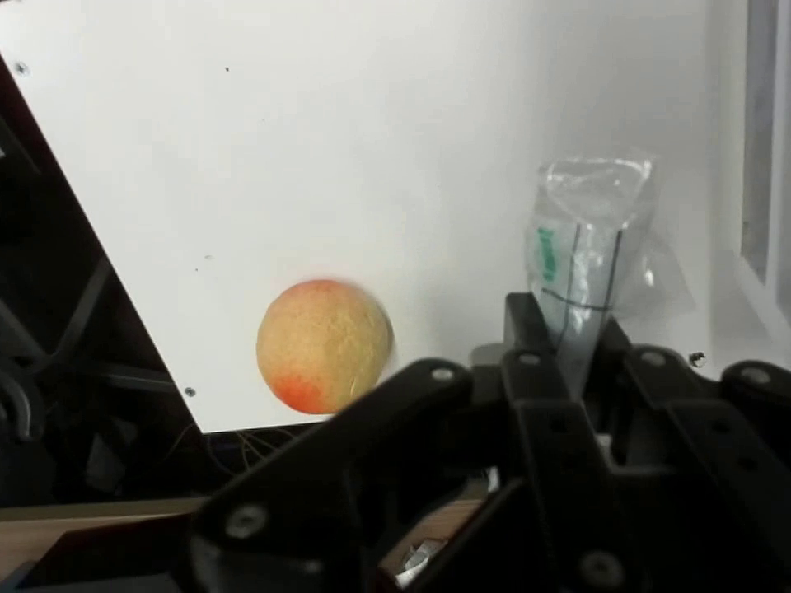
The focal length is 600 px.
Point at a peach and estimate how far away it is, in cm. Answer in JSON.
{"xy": [322, 347], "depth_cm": 31.1}
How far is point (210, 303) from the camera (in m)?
0.386
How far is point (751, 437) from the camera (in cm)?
9.4
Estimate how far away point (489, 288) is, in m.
0.351
